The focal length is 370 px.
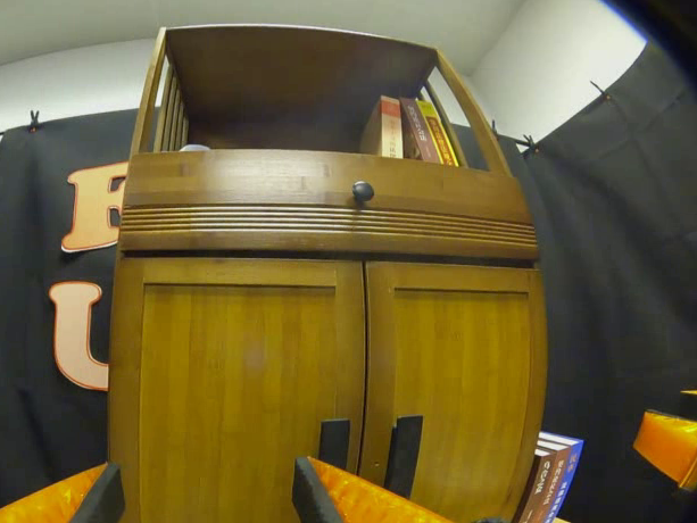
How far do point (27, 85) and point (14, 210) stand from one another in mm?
1686

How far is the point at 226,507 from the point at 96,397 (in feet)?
2.096

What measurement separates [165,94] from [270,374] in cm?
63.2

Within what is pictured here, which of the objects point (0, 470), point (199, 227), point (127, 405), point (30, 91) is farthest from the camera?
point (30, 91)

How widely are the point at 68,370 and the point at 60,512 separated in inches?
34.72

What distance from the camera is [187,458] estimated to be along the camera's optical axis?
0.308 m

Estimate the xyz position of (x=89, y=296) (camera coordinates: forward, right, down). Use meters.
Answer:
(0.738, -0.642, 0.090)

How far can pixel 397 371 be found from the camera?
1.358ft

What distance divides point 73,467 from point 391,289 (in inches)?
38.58

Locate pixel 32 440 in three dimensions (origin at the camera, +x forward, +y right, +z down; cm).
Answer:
(60.0, -82.6, 57.3)

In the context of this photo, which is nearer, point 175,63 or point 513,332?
point 513,332

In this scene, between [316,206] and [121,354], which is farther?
[316,206]

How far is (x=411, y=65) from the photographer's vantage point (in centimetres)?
78.2

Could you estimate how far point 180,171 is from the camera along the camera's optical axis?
41.0 cm

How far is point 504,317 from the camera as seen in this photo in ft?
1.517

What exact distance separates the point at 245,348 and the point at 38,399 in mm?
823

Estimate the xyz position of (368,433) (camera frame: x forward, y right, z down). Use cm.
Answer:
(38.1, 3.9, 21.8)

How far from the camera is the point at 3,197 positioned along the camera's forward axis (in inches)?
29.13

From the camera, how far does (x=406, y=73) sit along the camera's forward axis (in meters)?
0.808

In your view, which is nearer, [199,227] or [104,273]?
[199,227]

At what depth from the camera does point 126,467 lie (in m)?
0.279

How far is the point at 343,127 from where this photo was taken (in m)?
0.989

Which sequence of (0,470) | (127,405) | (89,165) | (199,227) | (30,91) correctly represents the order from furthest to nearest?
(30,91) > (89,165) > (0,470) > (199,227) > (127,405)
